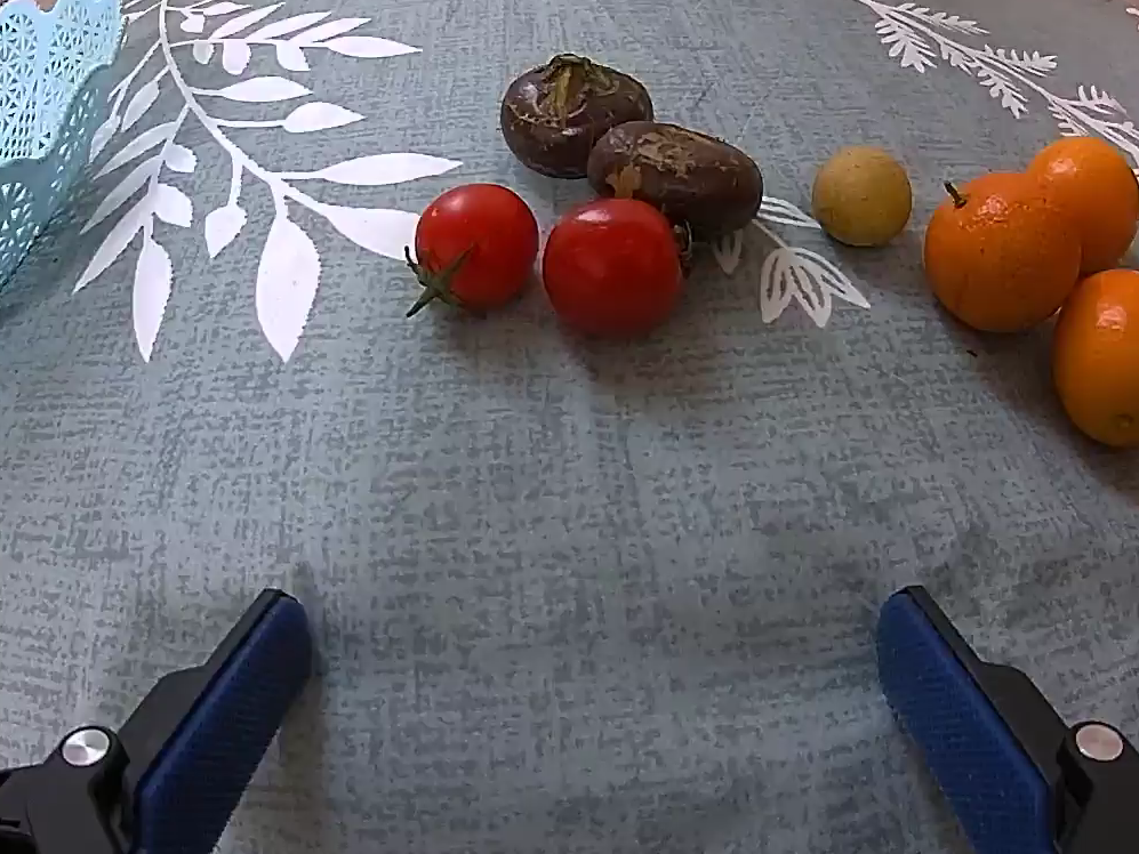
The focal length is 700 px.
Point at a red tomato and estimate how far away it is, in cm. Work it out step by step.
Pixel: (611, 273)
Edge pixels: (542, 267), (680, 267)
Apparent span = 680 - 542 = 138 px
Real span ≈ 2.8 cm
Distance from the camera = focal length * real span / apparent span = 700 * 2.8 / 138 = 14.2 cm
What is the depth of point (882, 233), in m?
0.159
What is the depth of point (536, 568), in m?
0.117
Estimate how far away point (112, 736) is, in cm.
6.3
